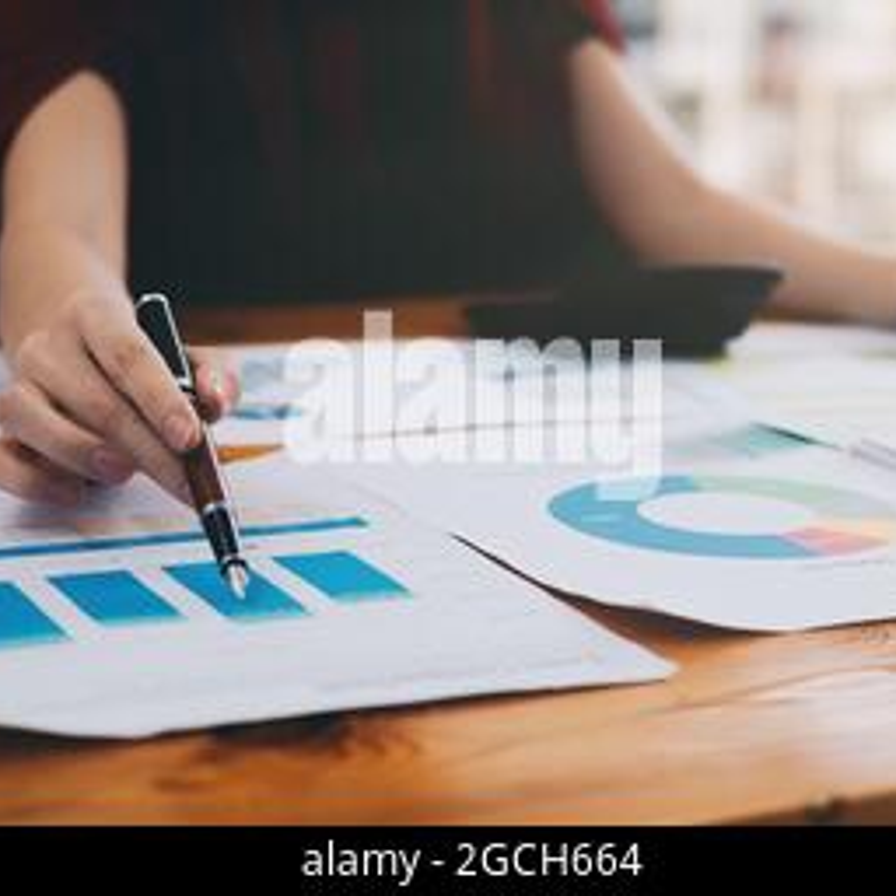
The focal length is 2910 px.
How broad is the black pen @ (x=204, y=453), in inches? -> ~0.5 in.
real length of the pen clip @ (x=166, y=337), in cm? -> ~4.5 cm.
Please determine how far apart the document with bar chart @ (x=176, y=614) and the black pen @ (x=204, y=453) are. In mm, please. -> ~109 mm.
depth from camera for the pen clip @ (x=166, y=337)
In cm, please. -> ~117.7 cm.
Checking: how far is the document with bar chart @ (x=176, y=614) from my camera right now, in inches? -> ~39.3 in.
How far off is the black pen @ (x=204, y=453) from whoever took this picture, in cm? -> ~109.2 cm.
